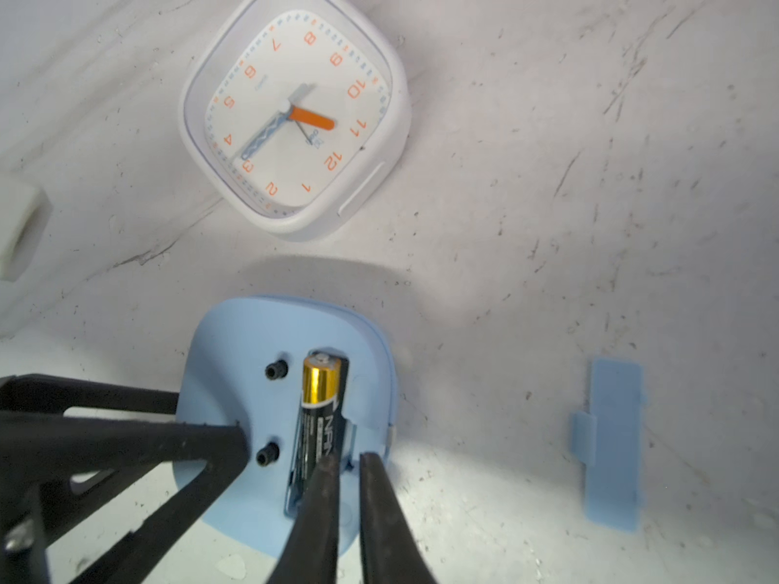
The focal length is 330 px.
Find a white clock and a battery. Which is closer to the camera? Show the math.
White clock: at (294, 104), depth ≈ 14.7 cm
Battery: at (320, 418), depth ≈ 12.0 cm
Compare the depths: 12.0 < 14.7
Closer to the camera: battery
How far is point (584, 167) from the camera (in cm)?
13.9
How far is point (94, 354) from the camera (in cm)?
21.4
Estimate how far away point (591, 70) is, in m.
0.142
